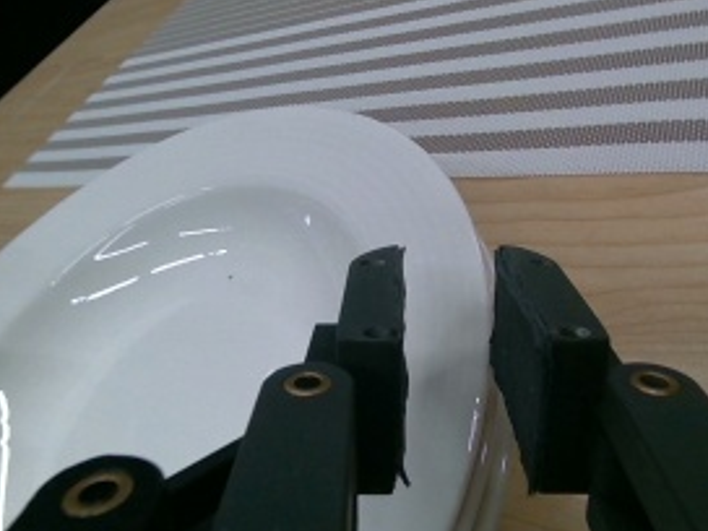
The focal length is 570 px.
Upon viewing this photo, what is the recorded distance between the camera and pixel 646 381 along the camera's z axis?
0.068 metres

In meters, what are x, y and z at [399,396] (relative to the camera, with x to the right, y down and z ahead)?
(0.006, 0.017, 0.073)

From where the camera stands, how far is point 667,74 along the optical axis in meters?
0.206

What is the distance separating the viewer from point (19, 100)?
1.852ft

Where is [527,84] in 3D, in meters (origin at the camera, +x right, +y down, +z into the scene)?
(0.075, -0.079, 0.239)

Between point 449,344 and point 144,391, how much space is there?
0.435 ft

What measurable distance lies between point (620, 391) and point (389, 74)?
257 millimetres

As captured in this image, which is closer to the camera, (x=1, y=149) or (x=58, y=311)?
(x=58, y=311)

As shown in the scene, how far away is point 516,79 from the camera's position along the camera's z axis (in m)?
0.245

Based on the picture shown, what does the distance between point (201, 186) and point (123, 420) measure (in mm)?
82

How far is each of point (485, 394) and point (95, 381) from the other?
0.163 m

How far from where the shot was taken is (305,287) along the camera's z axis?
0.593 feet

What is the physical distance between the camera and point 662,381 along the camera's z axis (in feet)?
0.221

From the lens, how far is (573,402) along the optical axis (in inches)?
2.79

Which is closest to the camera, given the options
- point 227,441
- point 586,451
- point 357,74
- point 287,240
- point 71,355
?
point 586,451

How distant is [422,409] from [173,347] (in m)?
0.128

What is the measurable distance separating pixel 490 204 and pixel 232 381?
109 millimetres

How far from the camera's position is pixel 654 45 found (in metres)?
0.219

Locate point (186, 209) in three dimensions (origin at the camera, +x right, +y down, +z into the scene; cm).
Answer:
(-5.9, -2.0, 20.7)

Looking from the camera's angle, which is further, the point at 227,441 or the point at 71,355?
the point at 71,355

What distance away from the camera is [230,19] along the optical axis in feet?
1.495

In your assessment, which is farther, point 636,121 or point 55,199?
point 55,199

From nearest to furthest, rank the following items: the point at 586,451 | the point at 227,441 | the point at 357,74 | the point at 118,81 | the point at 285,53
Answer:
1. the point at 586,451
2. the point at 227,441
3. the point at 357,74
4. the point at 285,53
5. the point at 118,81
